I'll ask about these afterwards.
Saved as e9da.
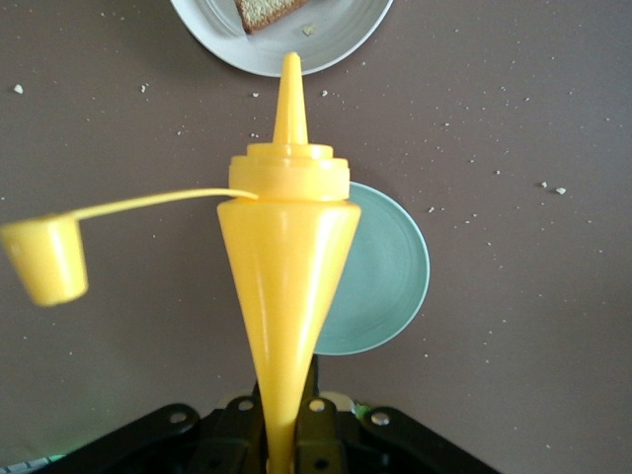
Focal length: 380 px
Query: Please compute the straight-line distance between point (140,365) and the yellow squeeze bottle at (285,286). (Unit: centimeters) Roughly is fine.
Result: 47
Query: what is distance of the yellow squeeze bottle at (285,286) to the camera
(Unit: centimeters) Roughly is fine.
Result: 11
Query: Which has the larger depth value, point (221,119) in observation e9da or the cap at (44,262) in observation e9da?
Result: point (221,119) in observation e9da
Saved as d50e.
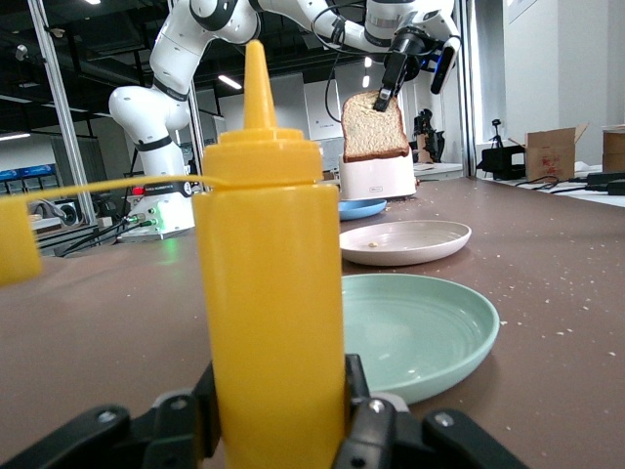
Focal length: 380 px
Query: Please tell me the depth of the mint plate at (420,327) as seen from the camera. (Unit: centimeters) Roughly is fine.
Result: 30
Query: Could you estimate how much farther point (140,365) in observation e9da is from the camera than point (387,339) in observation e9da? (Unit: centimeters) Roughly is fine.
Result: 8
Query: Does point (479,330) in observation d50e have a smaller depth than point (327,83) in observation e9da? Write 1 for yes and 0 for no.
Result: 1
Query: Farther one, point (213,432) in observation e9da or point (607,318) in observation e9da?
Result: point (607,318) in observation e9da
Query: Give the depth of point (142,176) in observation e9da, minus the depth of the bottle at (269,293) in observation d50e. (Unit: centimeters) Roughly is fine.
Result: 29
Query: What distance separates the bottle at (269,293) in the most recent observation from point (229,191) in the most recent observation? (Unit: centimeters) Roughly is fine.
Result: 3
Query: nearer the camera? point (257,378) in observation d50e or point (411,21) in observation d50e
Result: point (257,378) in observation d50e
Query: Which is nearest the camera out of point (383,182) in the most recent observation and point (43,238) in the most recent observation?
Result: point (383,182) in the most recent observation
